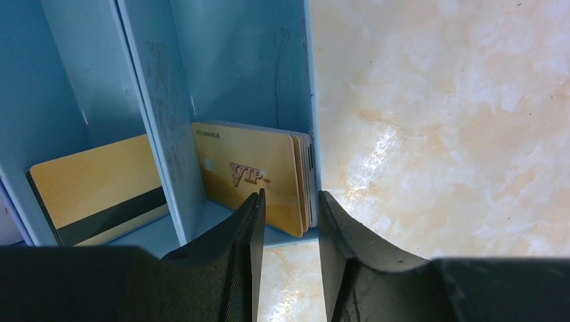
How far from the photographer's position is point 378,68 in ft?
0.652

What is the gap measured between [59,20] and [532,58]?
1.017 ft

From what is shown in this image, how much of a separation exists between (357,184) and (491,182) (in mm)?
108

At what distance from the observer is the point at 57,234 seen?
16.3 cm

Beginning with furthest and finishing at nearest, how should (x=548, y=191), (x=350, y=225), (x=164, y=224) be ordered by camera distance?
(x=548, y=191), (x=164, y=224), (x=350, y=225)

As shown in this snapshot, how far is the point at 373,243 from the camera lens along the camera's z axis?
82 millimetres

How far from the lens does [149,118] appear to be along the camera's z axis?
0.455 feet

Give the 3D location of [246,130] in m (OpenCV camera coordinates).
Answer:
(-0.021, -0.017, 0.166)

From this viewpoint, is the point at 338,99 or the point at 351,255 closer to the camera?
the point at 351,255

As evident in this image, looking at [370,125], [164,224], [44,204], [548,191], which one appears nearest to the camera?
[44,204]

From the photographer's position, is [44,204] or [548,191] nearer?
[44,204]

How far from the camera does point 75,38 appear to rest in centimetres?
19.0

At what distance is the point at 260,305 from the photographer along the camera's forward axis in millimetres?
270

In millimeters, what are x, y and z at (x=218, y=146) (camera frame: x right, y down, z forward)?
(-40, -9, 184)

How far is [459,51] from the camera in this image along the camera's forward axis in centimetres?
19.6

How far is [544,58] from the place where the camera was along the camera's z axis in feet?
0.655

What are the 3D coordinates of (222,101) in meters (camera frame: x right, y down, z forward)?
(-0.043, -0.041, 0.207)

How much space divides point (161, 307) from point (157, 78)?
13.3 centimetres

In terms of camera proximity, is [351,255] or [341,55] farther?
[341,55]

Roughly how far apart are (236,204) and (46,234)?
0.102 meters

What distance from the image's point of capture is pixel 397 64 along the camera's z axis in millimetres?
198

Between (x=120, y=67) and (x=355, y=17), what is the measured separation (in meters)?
0.156
